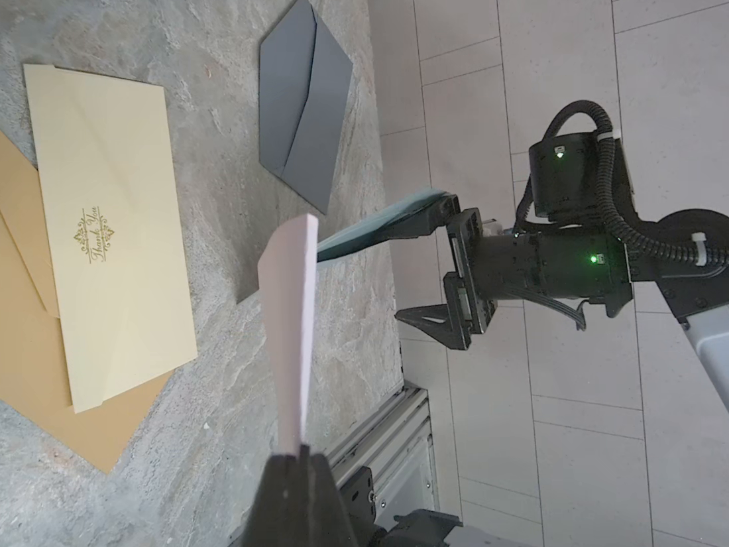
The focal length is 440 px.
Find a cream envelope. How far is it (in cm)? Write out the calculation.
Location: (101, 122)
Endpoints: (49, 238), (179, 220)
Size in the image = sqrt((179 - 49)^2 + (238 - 220)^2) = 131 px
True size ≈ 10.0 cm
Distance from the camera = focal length * true size / size in the image = 440 * 10.0 / 131 = 33.6 cm
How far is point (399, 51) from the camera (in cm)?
72.6
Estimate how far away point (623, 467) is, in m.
0.608
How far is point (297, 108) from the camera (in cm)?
51.6
